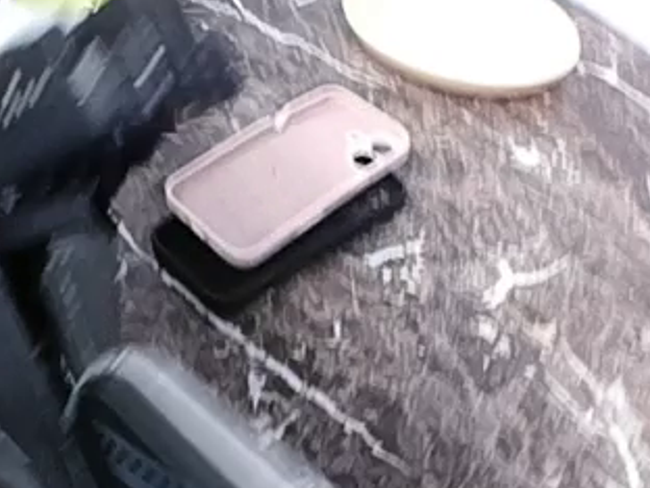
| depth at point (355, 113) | 47.7 cm |
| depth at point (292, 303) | 38.8 cm |
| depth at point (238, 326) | 37.4 cm |
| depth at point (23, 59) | 11.3 cm |
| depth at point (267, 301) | 38.7 cm |
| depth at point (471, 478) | 32.5 cm |
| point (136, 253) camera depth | 40.3 cm |
